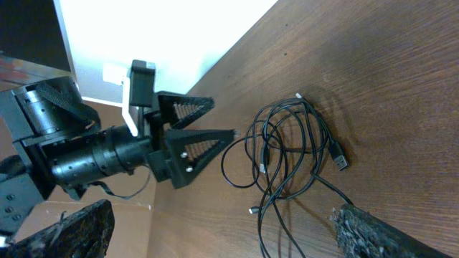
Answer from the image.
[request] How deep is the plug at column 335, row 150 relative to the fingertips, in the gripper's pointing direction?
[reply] Approx. 15.2 cm.
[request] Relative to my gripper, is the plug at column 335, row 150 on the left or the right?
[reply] Right, I think.
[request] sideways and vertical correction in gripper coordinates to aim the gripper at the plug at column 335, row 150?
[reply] The gripper should go 11.7 cm to the right and 5.6 cm down.
